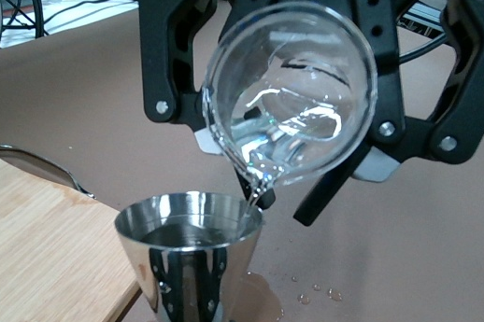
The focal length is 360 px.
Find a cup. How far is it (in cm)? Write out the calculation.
Position in the image: (293, 107)
Opposite edges: (216, 140), (366, 41)
Apparent size = sqrt((366 - 216)**2 + (140 - 41)**2) = 180 px
True size ~ 5.9 cm
Depth = focal length * true size / apparent size = 360 * 5.9 / 180 = 11.8 cm
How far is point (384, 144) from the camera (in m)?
0.14
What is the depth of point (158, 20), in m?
0.14
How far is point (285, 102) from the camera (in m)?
0.13
